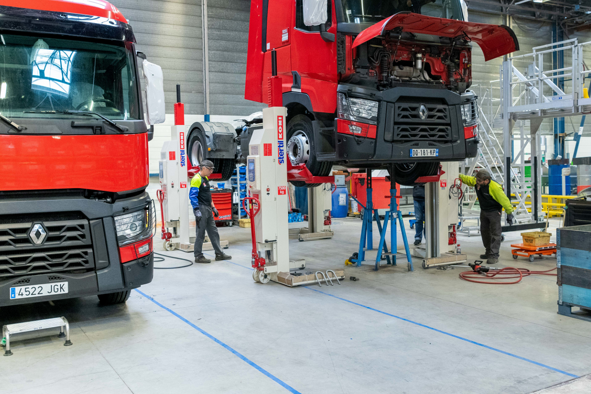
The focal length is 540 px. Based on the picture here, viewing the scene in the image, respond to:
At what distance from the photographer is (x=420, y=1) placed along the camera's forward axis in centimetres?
714

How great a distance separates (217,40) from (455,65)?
10.9 meters

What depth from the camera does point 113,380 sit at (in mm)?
4072

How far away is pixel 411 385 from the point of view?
404 centimetres

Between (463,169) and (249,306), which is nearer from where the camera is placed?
(249,306)

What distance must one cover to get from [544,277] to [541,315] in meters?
2.18

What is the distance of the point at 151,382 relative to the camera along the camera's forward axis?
4045 mm

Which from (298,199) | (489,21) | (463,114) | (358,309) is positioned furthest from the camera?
(489,21)

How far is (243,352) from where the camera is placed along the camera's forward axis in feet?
15.4

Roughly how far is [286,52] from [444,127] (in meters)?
2.34

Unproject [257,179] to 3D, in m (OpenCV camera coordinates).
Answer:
(-0.52, -0.24, 7.21)

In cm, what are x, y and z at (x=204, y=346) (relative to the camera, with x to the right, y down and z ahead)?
(-82, 134, 486)

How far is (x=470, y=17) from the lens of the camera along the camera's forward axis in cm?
2118

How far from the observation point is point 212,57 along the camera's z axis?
16.6 meters

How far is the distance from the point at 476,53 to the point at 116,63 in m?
19.9

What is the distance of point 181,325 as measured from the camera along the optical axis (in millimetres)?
5486

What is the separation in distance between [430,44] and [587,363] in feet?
13.6

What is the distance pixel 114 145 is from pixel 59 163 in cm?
52

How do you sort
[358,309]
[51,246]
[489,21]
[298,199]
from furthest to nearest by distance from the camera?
[489,21] > [298,199] > [358,309] > [51,246]

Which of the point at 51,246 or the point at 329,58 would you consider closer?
the point at 51,246

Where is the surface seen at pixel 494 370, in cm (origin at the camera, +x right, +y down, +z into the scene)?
(154, 135, 434)

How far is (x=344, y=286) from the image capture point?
24.2 feet

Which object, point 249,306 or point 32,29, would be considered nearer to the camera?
point 32,29
